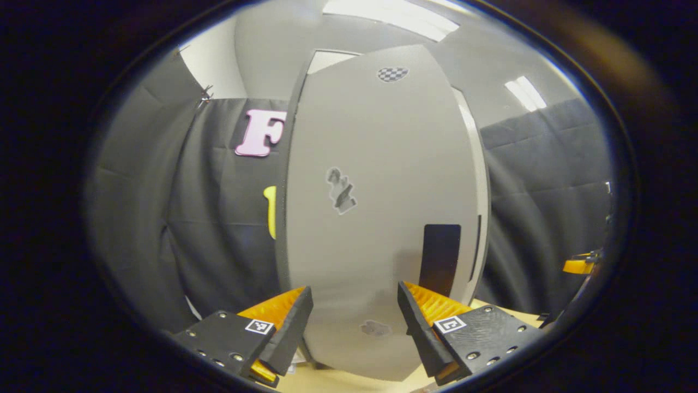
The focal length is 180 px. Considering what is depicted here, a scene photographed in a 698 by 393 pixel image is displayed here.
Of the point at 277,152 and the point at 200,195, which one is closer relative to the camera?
the point at 200,195

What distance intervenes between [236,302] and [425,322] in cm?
86.6

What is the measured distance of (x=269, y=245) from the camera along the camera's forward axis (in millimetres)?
698

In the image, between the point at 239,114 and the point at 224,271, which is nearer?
the point at 224,271

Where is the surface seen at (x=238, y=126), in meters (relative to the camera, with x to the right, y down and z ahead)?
(-0.574, -0.432, 0.705)

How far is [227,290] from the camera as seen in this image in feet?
1.770

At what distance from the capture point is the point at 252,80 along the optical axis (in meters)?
1.473

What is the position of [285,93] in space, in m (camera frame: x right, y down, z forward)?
(-0.876, -1.669, 1.897)

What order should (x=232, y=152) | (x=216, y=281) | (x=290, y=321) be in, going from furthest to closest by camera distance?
1. (x=232, y=152)
2. (x=216, y=281)
3. (x=290, y=321)

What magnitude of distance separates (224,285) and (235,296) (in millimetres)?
74

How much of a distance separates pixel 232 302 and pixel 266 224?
48.5 cm

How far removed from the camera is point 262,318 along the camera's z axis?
0.076m

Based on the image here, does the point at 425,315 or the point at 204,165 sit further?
the point at 204,165

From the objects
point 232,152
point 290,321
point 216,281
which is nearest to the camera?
point 290,321

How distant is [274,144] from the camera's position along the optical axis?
78.9 centimetres

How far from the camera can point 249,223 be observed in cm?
67.6

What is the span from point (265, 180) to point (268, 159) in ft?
0.406

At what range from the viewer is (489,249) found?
2.763 feet

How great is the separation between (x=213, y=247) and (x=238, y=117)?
0.752 metres

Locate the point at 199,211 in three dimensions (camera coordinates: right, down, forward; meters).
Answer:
(-0.646, 0.060, 0.549)

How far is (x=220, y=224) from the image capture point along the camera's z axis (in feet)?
1.966

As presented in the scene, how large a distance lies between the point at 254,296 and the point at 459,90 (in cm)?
130.3

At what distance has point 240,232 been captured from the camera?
0.646 meters
